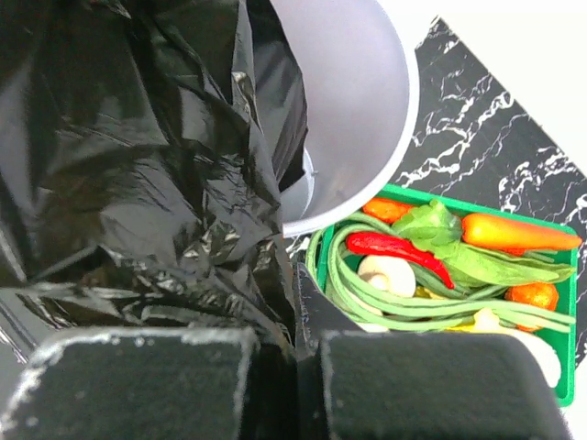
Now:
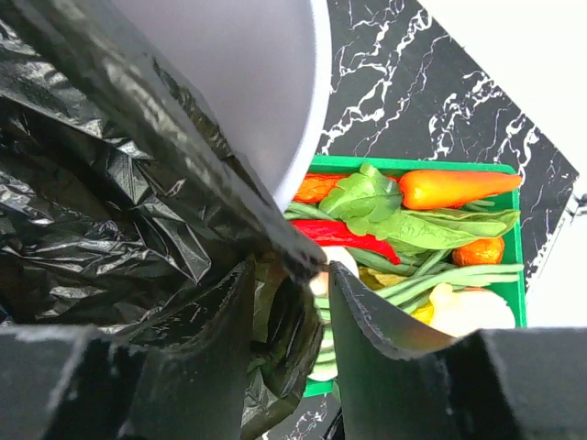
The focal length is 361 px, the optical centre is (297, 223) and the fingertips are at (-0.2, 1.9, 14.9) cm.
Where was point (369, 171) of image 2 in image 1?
[437, 206]
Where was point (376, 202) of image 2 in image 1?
[439, 231]
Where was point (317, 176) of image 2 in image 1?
[394, 202]
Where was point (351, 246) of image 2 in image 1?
[413, 261]
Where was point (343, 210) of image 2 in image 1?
[411, 232]
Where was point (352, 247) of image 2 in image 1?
[414, 262]
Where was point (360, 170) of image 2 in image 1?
[430, 203]
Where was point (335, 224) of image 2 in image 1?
[402, 241]
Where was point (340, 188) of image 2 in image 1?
[411, 215]
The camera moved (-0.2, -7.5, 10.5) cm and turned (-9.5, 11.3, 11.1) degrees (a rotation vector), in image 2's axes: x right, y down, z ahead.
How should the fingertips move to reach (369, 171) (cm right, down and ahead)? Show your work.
Match in image 1: (437, 206)
Lens distortion: small
Without the rotation = (437, 206) rotated by (9.5, -11.3, -11.1) degrees = (352, 128)
Parallax in y = 128 - 171 = -43 px
Pixels from centre = 128 - 223 = -95 px
Depth = (focal length × move down - pixels from centre × move ahead) / parallax = (361 × (-7.5) - (-95) × 10.5) / (-43) = (-2707.5 - (-997.5)) / (-43) = -1710 / (-43) = 39.8 cm
Right of the camera = (x - centre x) × depth / focal length = (369 - 297) × 39.8 / 361 = 7.9 cm
Down from the camera = (y - centre y) × depth / focal length = (171 - 223) × 39.8 / 361 = -5.7 cm
From the fingertips = (right, down, depth) - fingertips = (7.9, -5.7, 39.8) - (-0.2, 1.9, 14.9) = (8.1, -7.6, 24.9) cm
Between the fingers? no
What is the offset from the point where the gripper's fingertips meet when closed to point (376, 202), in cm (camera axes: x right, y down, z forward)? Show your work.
Match in image 1: (439, 231)
Lens distortion: small
Without the rotation = (439, 231) rotated by (9.5, -11.3, -11.1) degrees = (357, 152)
Parallax in y = 152 - 202 = -50 px
Pixels from centre = 152 - 223 = -71 px
Depth = (focal length × move down - pixels from centre × move ahead) / parallax = (361 × (-7.5) - (-71) × 10.5) / (-50) = (-2707.5 - (-745.5)) / (-50) = -1962 / (-50) = 39.2 cm
Right of the camera = (x - centre x) × depth / focal length = (376 - 297) × 39.2 / 361 = 8.6 cm
Down from the camera = (y - centre y) × depth / focal length = (202 - 223) × 39.2 / 361 = -2.3 cm
From the fingertips = (right, down, depth) - fingertips = (8.6, -2.3, 39.2) - (-0.2, 1.9, 14.9) = (8.8, -4.2, 24.3) cm
Between the fingers? no
